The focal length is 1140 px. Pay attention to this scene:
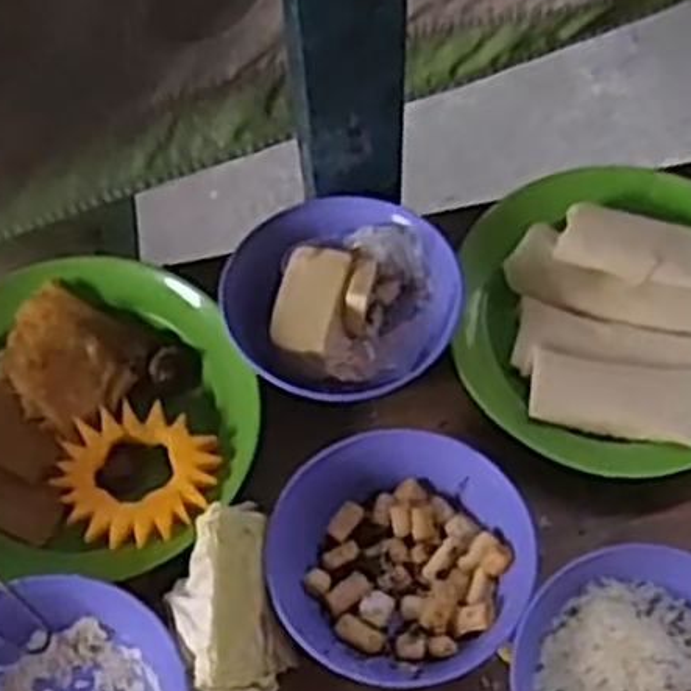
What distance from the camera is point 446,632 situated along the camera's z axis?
2.092ft

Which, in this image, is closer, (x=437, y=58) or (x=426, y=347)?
(x=426, y=347)

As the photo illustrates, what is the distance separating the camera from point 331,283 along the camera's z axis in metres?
0.746

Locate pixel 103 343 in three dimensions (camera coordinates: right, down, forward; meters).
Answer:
(-0.153, 0.000, 0.731)

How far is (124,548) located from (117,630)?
0.161 feet

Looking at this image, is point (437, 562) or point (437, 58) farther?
point (437, 58)

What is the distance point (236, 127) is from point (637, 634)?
0.669 m

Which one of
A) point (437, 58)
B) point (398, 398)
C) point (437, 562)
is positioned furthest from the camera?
point (437, 58)

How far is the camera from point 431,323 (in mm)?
732

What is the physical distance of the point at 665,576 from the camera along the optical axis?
647mm

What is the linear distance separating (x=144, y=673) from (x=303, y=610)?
98mm

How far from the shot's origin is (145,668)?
2.088 ft

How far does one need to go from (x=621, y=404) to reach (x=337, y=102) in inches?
9.90

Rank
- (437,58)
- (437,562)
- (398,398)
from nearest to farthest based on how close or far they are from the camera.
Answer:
(437,562) → (398,398) → (437,58)

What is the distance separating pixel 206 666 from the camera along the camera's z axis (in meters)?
0.597

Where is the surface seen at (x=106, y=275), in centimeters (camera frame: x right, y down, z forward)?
(-15.6, -4.4, 75.9)

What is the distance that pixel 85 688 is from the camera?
64.1cm

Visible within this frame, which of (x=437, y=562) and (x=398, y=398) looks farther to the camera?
(x=398, y=398)

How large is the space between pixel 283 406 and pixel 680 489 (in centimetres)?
25.3

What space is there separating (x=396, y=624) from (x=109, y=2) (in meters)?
0.571

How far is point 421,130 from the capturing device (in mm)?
2332

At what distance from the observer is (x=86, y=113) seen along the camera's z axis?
104.8 cm

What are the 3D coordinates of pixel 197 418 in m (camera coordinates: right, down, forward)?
(-0.095, 0.048, 0.733)
